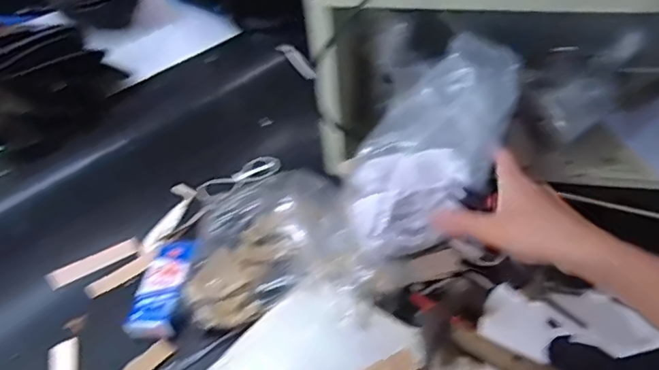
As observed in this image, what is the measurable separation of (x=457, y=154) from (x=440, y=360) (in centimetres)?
18.9

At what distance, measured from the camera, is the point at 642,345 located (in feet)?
1.477

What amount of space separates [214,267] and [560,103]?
413mm

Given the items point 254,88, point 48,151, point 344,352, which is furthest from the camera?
point 254,88

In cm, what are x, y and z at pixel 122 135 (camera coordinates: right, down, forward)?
(-25.1, -6.1, 66.5)

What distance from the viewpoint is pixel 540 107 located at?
618 millimetres

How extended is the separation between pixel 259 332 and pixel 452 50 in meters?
0.311

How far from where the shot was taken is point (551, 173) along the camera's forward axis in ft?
2.086

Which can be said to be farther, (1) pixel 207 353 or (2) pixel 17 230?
(2) pixel 17 230

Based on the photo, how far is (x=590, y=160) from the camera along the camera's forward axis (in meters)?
0.623

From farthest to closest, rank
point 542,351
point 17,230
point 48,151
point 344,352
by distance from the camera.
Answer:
point 48,151 → point 17,230 → point 542,351 → point 344,352

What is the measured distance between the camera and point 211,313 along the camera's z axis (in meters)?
0.507

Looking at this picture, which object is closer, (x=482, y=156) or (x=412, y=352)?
(x=412, y=352)

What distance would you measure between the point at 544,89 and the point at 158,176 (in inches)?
18.77

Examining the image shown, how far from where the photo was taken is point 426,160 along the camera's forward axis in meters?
0.524

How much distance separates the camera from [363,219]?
50.3 cm

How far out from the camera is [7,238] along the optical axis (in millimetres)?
575

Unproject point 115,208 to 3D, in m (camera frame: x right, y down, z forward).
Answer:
(-0.249, 0.027, 0.636)

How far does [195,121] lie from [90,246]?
0.197 metres

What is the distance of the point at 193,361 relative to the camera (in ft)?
1.613

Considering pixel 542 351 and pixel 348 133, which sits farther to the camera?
pixel 348 133

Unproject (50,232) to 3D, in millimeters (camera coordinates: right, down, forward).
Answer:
(-305, 52, 597)

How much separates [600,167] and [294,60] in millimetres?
427
